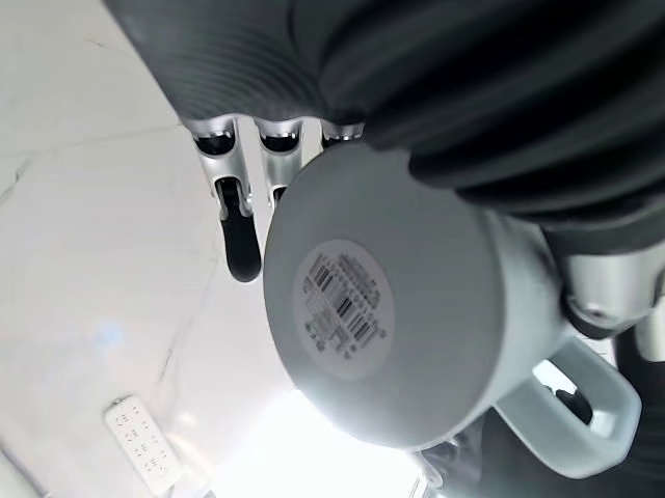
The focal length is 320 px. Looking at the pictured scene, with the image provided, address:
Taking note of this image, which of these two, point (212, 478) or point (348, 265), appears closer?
point (348, 265)

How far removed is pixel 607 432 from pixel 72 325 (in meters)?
0.817

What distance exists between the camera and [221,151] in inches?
4.65

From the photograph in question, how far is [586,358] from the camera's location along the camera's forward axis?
0.103m

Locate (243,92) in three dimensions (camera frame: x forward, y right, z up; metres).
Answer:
(0.075, -0.022, 0.041)

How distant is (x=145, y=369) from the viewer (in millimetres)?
705

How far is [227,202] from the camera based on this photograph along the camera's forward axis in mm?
133

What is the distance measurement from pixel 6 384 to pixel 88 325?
0.500 ft

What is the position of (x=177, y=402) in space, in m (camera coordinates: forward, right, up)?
(0.734, -0.367, -0.307)

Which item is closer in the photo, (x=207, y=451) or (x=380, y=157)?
(x=380, y=157)

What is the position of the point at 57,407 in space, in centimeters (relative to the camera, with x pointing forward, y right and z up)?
(59.8, -52.6, -26.2)

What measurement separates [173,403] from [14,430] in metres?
0.263

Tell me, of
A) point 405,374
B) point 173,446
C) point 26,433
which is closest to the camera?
point 405,374

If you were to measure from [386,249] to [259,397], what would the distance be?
2.919 feet

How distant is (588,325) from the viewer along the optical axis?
84 mm

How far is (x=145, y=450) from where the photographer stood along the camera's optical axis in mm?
664

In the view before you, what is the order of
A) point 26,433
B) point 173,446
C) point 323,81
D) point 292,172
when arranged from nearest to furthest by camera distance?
1. point 323,81
2. point 292,172
3. point 26,433
4. point 173,446

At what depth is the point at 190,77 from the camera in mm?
73

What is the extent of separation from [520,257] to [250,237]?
0.103m

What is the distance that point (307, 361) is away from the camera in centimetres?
10.3

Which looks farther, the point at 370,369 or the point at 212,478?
the point at 212,478

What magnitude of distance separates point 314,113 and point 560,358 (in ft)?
0.351

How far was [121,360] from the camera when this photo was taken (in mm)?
679
